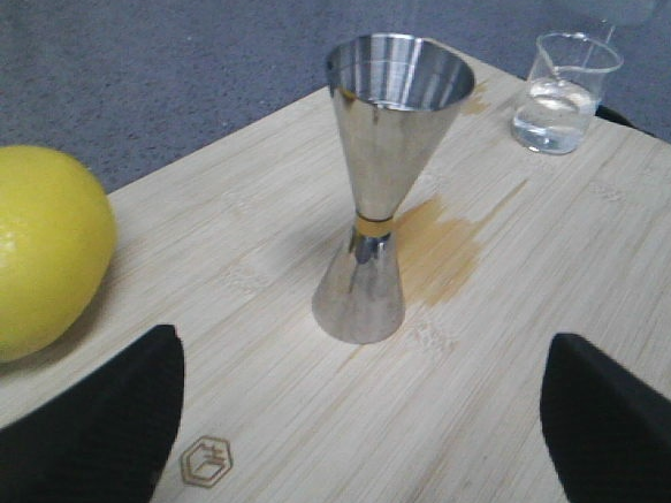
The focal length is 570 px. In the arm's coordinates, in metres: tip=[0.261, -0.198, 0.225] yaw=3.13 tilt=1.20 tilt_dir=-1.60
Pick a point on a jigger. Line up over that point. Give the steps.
Jigger: at (380, 184)
Where the gripper would land: below the picture
Gap right in the picture ≈ 0.006 m
Gap up in the picture ≈ 0.080 m
Picture right, in the arm's axes = (cos(yaw), sin(yaw)) = (cos(3.13), sin(3.13)) = (-1.000, 0.012)
Picture up, in the arm's axes = (-sin(yaw), cos(yaw)) = (-0.012, -1.000)
Move = gap right × picture right + gap up × picture up = 0.006 × (-1.000, 0.012) + 0.080 × (-0.012, -1.000) = (-0.007, -0.080) m
Goal = tip + move = (0.261, -0.198) + (-0.007, -0.080) = (0.254, -0.278) m
Distance to move = √((-0.007)² + (-0.080)²) = 0.080 m
Lined up to begin with (within 0.02 m)? 0.080 ≥ 0.02, so no
